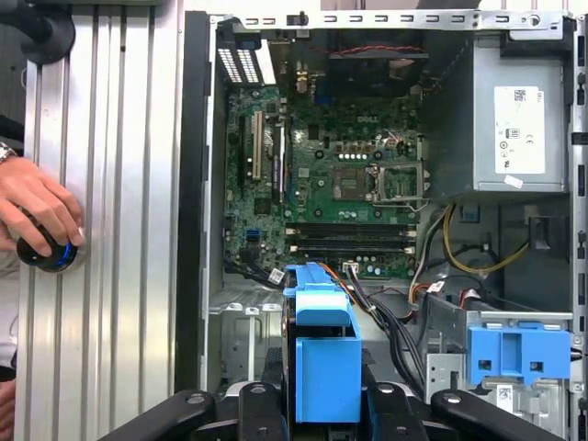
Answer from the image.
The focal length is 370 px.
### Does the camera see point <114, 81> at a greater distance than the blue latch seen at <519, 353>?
yes

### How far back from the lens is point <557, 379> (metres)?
I'd say 0.304 metres.

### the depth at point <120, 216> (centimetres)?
Point <120, 216> sits about 49.6 centimetres away.

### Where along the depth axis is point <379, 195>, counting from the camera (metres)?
I'd estimate 0.455 metres.

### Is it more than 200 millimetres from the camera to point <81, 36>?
yes

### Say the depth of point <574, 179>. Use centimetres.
30.6 centimetres from the camera.

